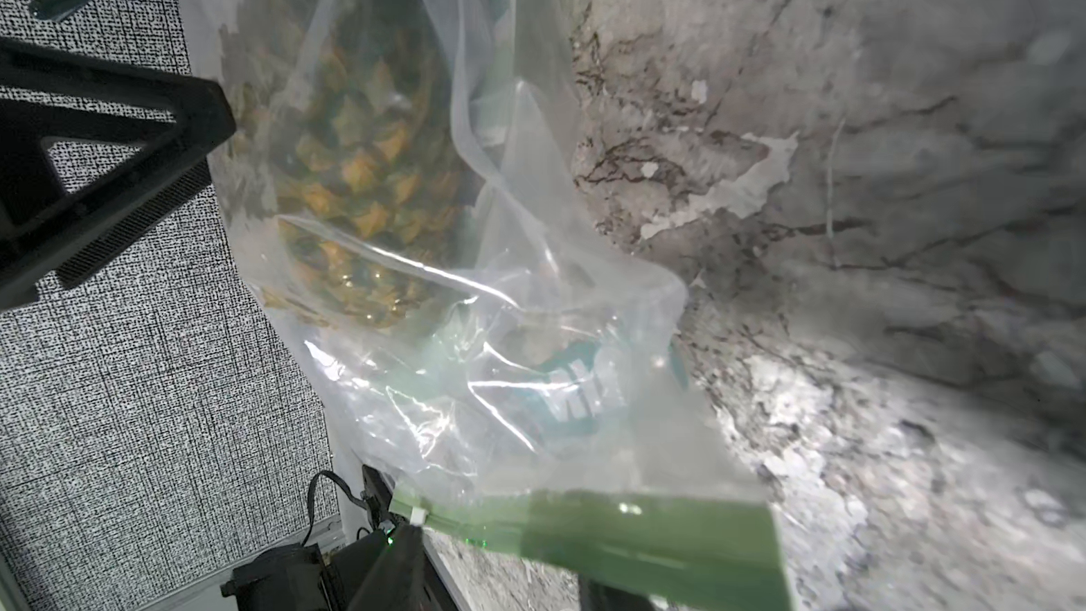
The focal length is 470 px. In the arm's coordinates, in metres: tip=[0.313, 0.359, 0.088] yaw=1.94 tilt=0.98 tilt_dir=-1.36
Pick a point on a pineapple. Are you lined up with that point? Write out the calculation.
Pineapple: pixel (352, 144)
Where the gripper would land, going straight down: (719, 426)
Offset right in the image: about -0.088 m
Offset up in the image: about 0.072 m
Image right, in the arm's axes = (cos(yaw), sin(yaw)) = (cos(1.94), sin(1.94)) = (-0.361, 0.933)
Image up, in the arm's axes = (-sin(yaw), cos(yaw)) = (-0.933, -0.361)
Move = offset right * image right + offset up * image up = -0.088 * (-0.361, 0.933) + 0.072 * (-0.933, -0.361) = (-0.035, -0.108) m
New position = tip + move = (0.313, 0.359) + (-0.035, -0.108) = (0.278, 0.251) m
Distance to move = sqrt((-0.035)^2 + (-0.108)^2) = 0.114 m
Lined up (within 0.02 m)? 0.114 >= 0.02, so no
